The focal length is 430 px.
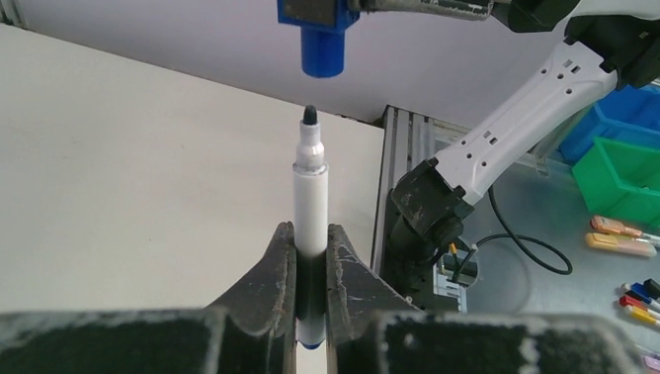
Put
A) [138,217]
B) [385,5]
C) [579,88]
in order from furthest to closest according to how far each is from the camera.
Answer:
[138,217]
[579,88]
[385,5]

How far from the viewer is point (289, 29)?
72.3 cm

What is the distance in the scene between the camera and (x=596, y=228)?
2.299ft

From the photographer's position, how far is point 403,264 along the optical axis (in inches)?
22.13

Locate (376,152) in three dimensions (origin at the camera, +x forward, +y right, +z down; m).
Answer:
(0.725, 0.079, -0.058)

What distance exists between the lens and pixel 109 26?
0.763 m

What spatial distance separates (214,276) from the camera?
0.513 m

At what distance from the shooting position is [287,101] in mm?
831

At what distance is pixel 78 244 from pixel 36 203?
87 millimetres

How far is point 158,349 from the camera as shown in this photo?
33 mm

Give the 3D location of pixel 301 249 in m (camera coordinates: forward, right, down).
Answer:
(0.113, -0.008, 0.017)

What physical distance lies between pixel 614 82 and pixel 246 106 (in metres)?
0.524

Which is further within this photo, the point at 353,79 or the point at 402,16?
the point at 353,79

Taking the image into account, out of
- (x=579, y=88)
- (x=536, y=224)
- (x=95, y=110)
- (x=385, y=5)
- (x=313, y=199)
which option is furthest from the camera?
(x=536, y=224)

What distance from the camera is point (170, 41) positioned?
2.522 feet

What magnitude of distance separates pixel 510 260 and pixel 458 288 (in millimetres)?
109

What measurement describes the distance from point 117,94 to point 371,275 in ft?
2.306

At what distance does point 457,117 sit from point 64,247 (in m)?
0.673

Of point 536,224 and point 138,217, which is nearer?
point 138,217

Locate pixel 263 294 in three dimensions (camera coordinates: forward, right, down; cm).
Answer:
(8.4, -1.3, 2.1)

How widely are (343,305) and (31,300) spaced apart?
0.500m

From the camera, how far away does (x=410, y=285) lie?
0.553 metres

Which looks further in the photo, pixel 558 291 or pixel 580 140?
pixel 580 140
